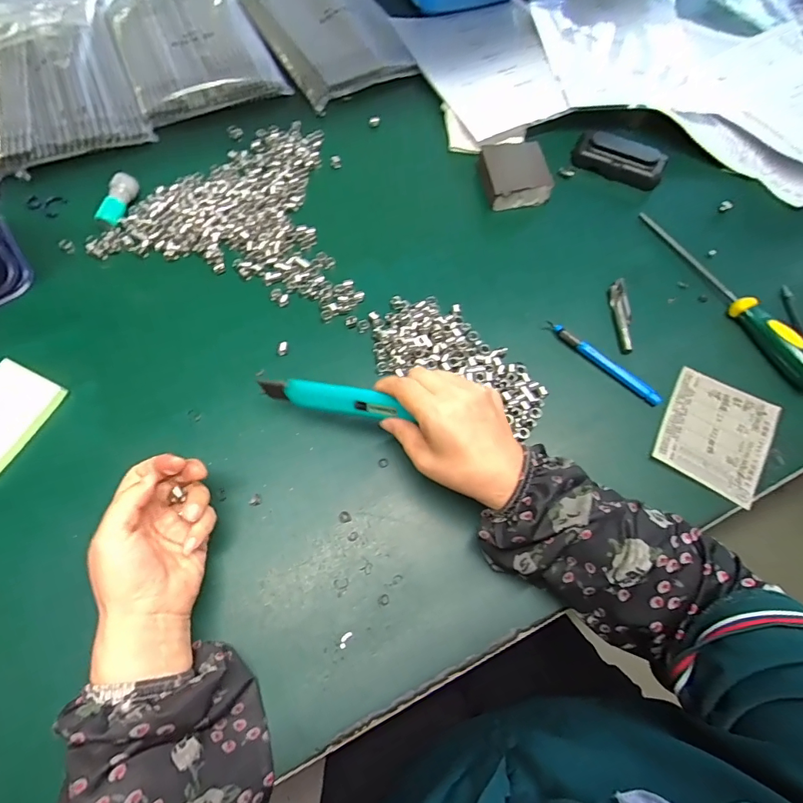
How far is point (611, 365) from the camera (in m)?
0.414
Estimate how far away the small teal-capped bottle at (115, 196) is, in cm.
47.8
